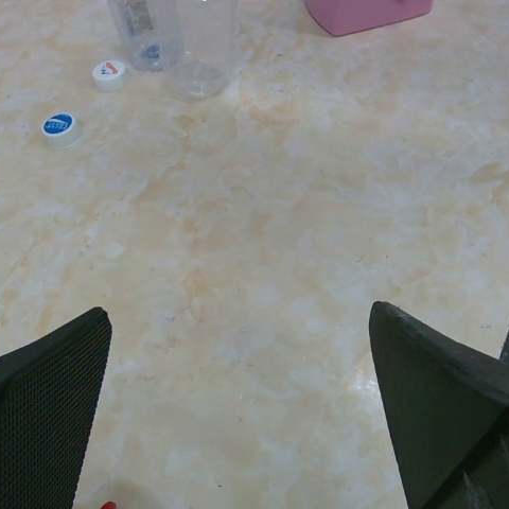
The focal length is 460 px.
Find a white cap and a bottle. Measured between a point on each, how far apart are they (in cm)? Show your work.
White cap: pixel (59, 129), depth ≈ 37.7 cm
Bottle: pixel (194, 21), depth ≈ 35.7 cm
Gap across the image ≈ 13.8 cm
Depth gap = 37.7 - 35.7 = 2.0 cm
Total distance = √(gap across the image² + depth gap²) = √(13.8² + 2.0²) = 13.9 cm
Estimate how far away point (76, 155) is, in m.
0.38
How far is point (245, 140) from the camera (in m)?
0.37
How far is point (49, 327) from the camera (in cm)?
29.1
